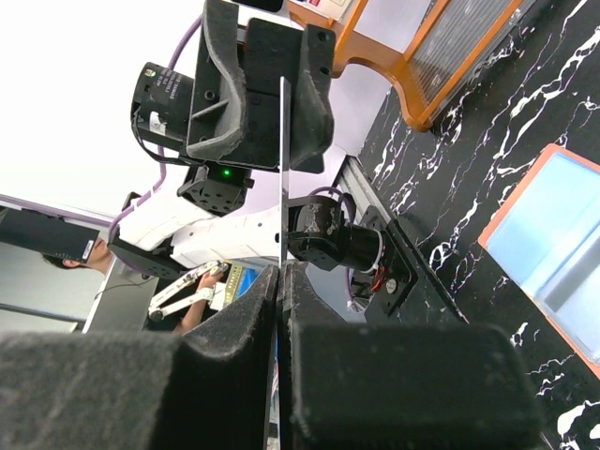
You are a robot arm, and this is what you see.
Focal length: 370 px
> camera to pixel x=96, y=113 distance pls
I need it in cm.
62.6cm
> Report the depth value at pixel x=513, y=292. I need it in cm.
30.4cm
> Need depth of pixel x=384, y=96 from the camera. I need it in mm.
709mm
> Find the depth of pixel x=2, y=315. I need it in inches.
103.5in
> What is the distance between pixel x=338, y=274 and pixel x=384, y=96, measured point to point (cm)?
35.3cm
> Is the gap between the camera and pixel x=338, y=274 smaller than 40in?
yep
